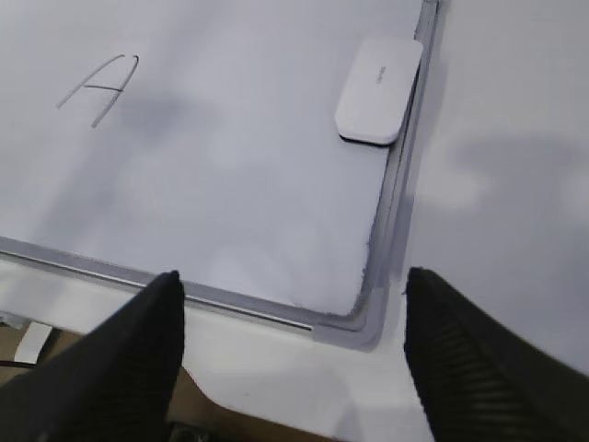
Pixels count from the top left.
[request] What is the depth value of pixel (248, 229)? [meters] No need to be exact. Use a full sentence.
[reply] Measured from the camera, pixel (248, 229) is 0.40 meters away.
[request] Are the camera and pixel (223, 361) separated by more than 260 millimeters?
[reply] yes
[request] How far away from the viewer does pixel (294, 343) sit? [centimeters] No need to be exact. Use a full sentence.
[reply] Pixel (294, 343) is at a depth of 35 centimeters.
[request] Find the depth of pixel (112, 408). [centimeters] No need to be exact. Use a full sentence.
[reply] Looking through the camera, pixel (112, 408) is about 8 centimeters away.
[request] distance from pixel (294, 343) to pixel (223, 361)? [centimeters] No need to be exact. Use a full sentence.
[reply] The real-world distance between pixel (294, 343) and pixel (223, 361) is approximately 6 centimeters.
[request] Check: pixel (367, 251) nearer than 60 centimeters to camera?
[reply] yes
